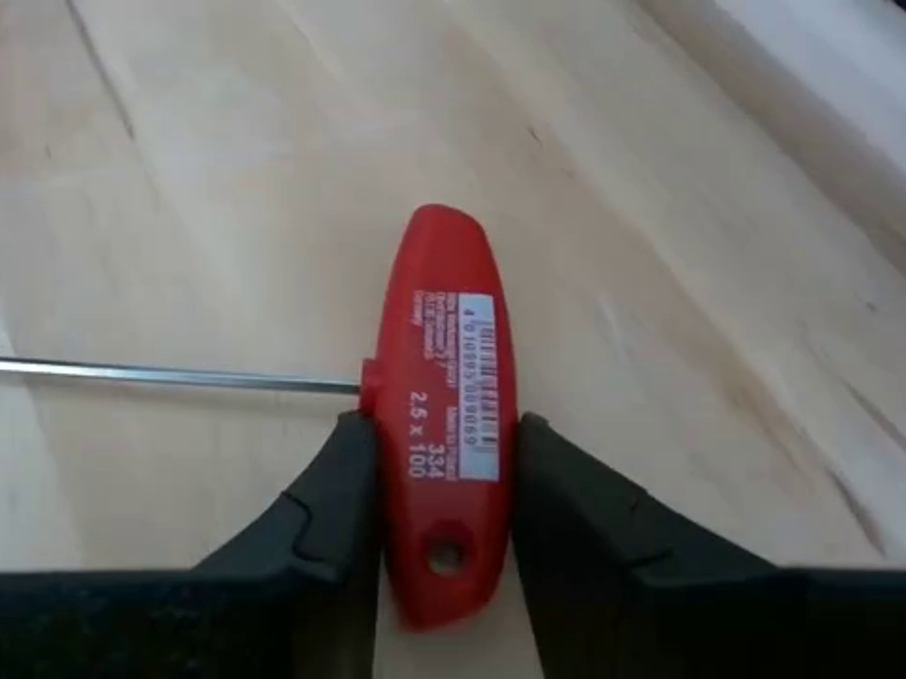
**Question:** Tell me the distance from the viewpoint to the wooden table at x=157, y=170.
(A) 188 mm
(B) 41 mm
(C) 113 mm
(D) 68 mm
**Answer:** (C)

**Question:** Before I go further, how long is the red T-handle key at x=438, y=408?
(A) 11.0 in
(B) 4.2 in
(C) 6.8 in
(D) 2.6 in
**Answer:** (D)

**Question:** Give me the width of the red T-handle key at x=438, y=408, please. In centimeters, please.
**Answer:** 2.1 cm.

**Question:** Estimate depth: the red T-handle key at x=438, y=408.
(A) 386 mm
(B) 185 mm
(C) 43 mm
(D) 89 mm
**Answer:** (D)

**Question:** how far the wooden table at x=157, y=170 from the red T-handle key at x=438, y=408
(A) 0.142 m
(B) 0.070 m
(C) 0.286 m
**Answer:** (B)

